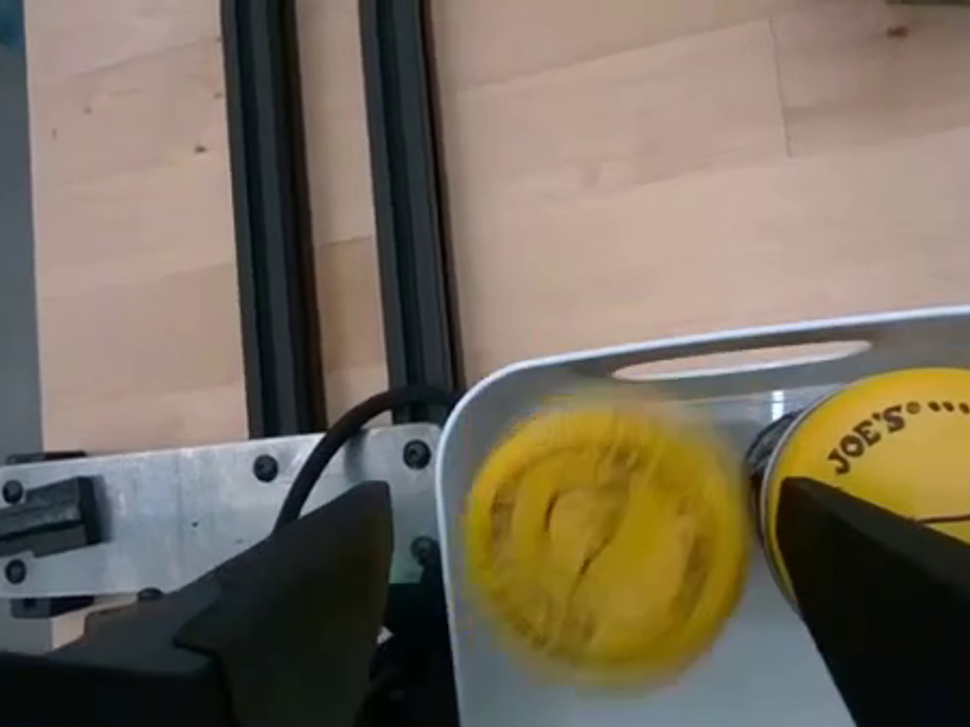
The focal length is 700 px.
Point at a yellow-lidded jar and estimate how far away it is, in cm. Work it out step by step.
Location: (608, 496)
Edge pixels: (467, 535), (748, 550)
Span in the image = √((748 - 467)² + (550 - 535)²) = 281 px
Real span ≈ 4.8 cm
Distance = focal length × real span / span in the image = 700 × 4.8 / 281 = 12.0 cm
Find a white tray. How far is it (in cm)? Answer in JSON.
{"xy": [752, 715], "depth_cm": 20.8}
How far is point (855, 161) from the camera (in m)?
0.210
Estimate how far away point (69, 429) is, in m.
0.279
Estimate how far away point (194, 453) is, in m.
0.234
